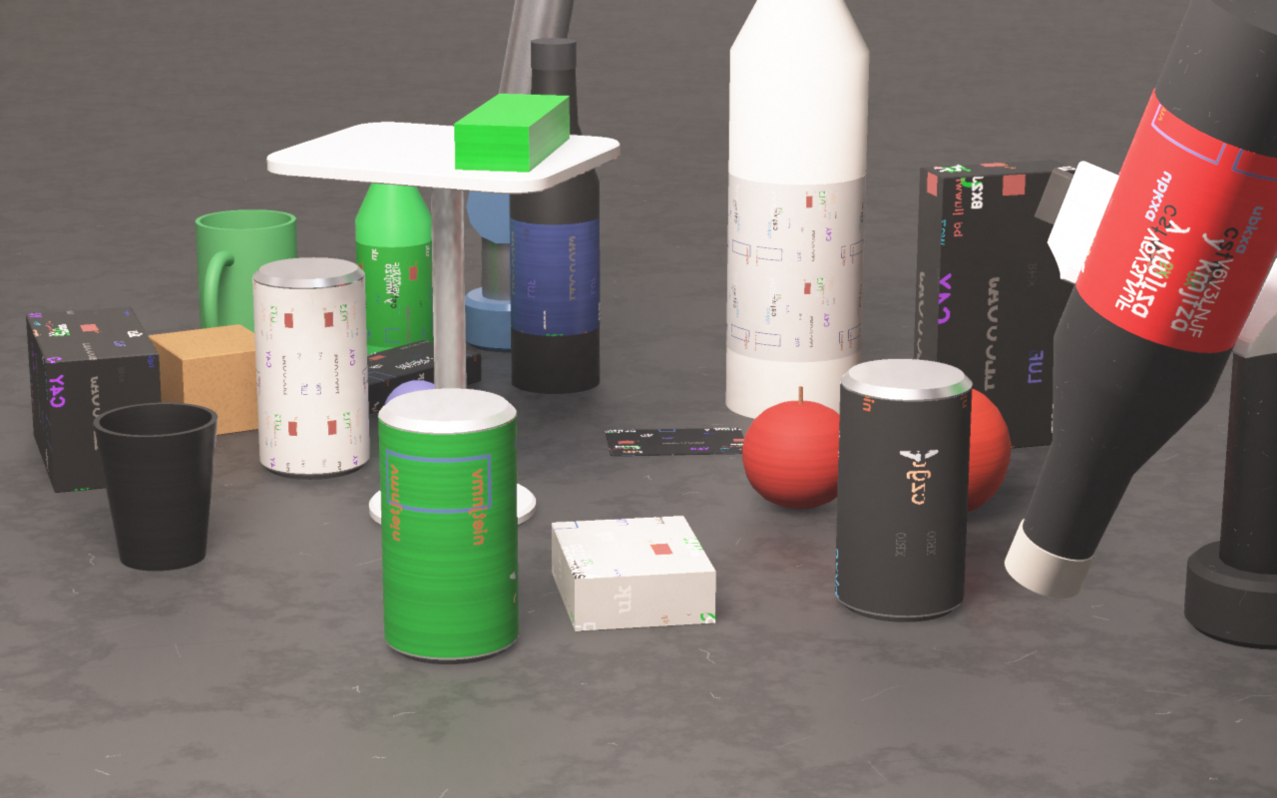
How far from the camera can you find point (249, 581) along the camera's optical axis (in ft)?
4.329

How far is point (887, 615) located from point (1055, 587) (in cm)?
33.5

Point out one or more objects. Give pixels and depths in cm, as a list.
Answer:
- cup (159, 481): 131.4 cm

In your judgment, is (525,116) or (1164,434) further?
(525,116)

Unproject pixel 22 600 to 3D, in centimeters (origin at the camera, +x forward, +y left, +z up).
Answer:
(129.0, 31.7, -10.4)

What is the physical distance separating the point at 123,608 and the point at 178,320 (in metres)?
0.609

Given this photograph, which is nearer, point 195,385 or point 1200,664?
point 1200,664

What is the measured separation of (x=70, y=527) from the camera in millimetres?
1403

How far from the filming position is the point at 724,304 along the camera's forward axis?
75.30 inches

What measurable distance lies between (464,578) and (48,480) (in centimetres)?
39.8

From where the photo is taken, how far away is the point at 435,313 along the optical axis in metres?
1.393

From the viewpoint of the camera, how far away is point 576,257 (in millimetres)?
1648

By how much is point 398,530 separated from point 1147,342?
44.6 centimetres

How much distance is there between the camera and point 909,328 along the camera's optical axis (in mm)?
1843

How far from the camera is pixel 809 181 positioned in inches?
61.57

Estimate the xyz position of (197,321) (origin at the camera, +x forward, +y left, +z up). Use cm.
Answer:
(185.7, 32.7, 5.7)

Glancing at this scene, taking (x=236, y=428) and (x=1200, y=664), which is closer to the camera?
(x=1200, y=664)

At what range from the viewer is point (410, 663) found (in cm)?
120.8
